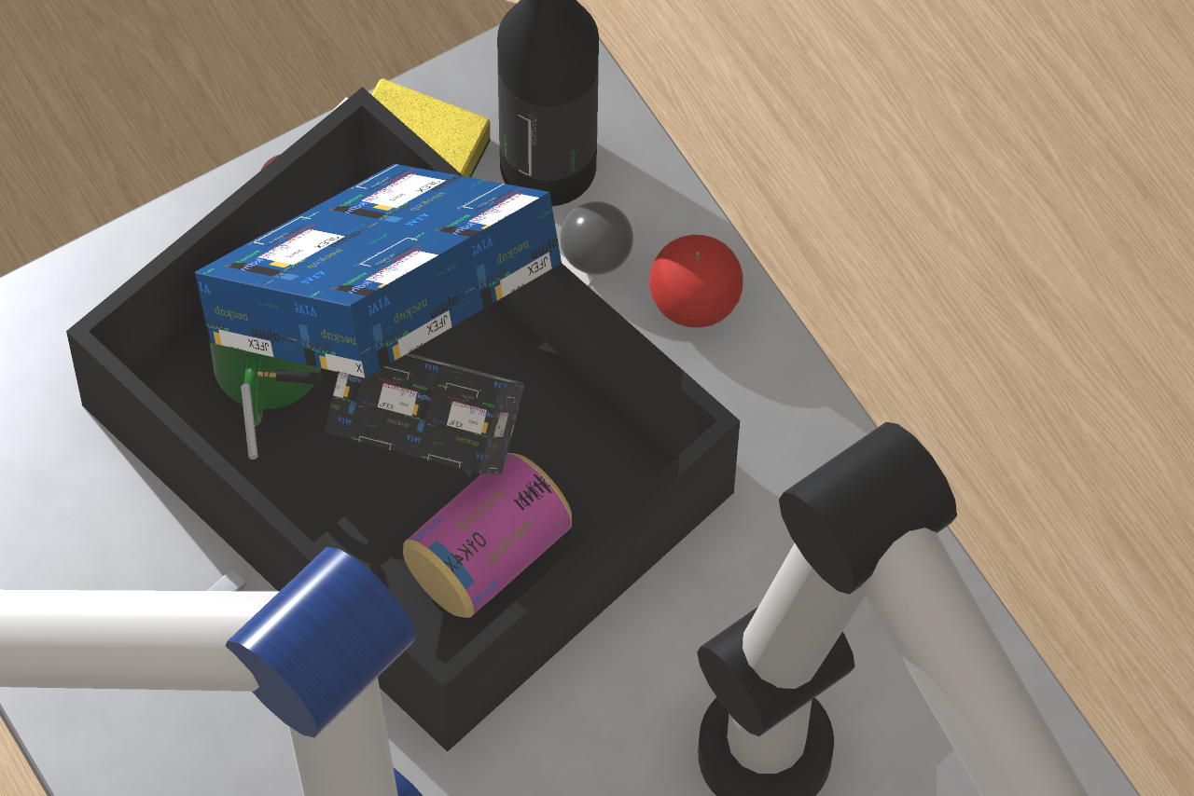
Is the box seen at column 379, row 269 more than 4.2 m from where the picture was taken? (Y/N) N
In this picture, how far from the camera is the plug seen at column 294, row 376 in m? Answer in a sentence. The depth of the plug seen at column 294, row 376 is 3.14 m.
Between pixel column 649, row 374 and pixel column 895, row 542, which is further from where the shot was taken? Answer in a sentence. Comparing pixel column 895, row 542 with pixel column 649, row 374, the object at greater depth is pixel column 649, row 374.
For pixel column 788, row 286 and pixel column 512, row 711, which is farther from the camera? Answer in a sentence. From the camera's viewpoint, the farther of pixel column 788, row 286 and pixel column 512, row 711 is pixel column 788, row 286.
